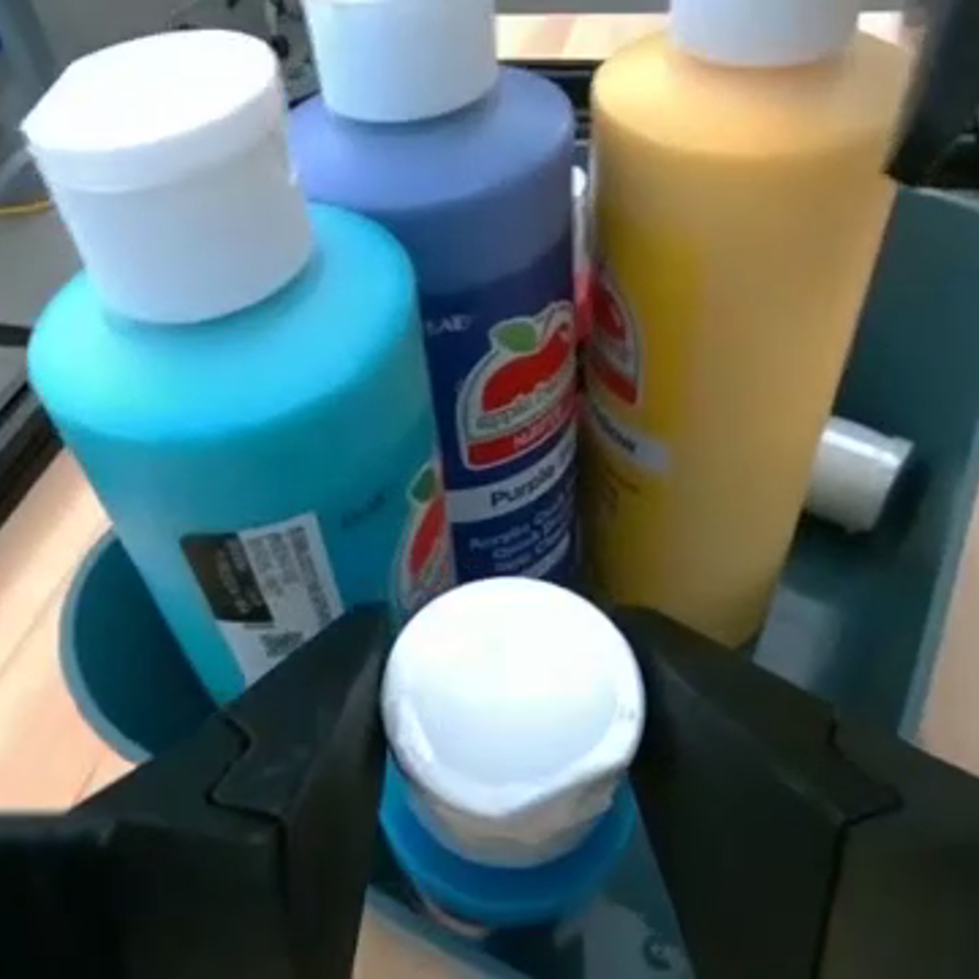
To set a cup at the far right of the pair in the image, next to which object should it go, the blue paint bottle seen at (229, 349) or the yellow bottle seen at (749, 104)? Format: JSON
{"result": "the yellow bottle"}
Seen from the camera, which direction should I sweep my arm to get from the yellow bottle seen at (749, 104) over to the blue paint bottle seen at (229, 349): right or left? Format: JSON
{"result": "left"}
